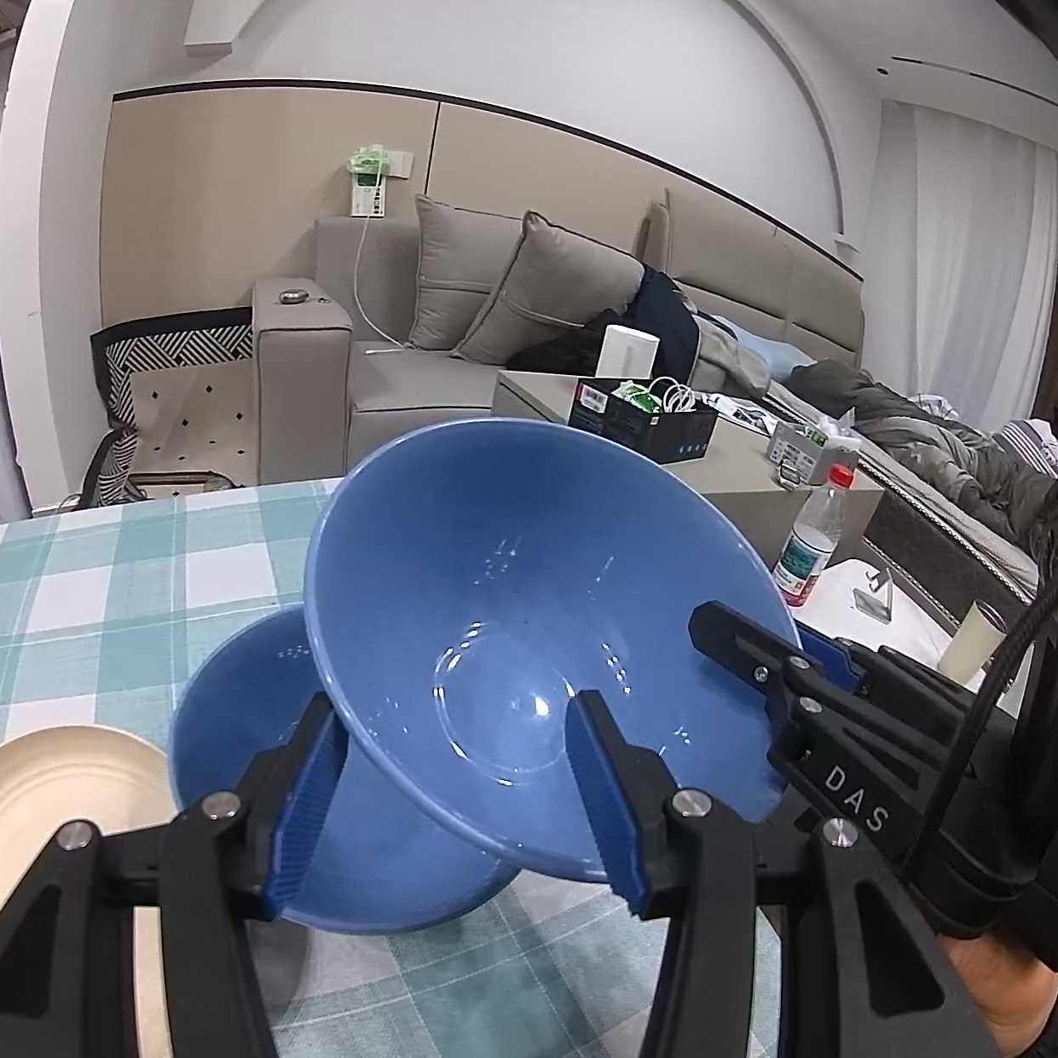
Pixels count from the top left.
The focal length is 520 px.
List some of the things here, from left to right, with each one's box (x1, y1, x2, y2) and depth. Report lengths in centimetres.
- gray sofa: [253, 217, 496, 483]; 95.9 cm
- gray pillow: [409, 195, 523, 350]; 128.1 cm
- gray pillow: [454, 211, 645, 365]; 114.8 cm
- black storage box: [568, 378, 718, 464]; 59.7 cm
- white box: [595, 325, 660, 380]; 76.8 cm
- plastic bottle: [772, 465, 853, 607]; 54.2 cm

